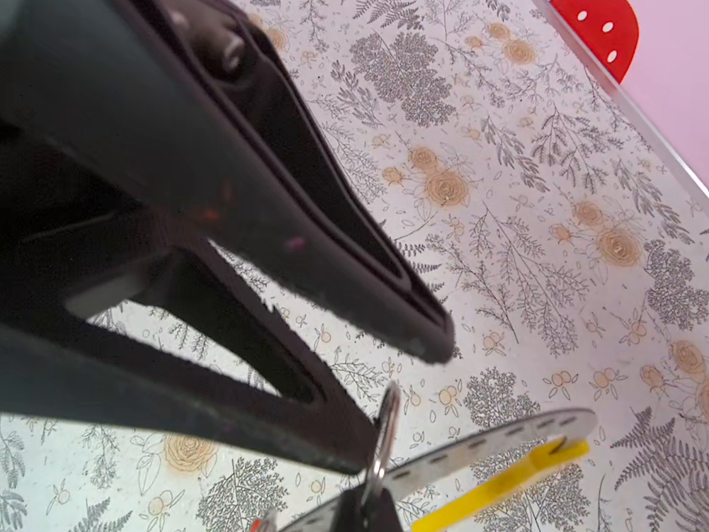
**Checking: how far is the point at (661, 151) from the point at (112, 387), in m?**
0.592 m.

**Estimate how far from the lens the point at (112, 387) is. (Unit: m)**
0.079 m.

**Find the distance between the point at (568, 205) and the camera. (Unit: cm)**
47.1 cm.

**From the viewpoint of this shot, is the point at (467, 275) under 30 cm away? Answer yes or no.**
No.

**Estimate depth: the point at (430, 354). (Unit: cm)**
9.2 cm.

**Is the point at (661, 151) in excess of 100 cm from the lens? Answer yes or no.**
No.

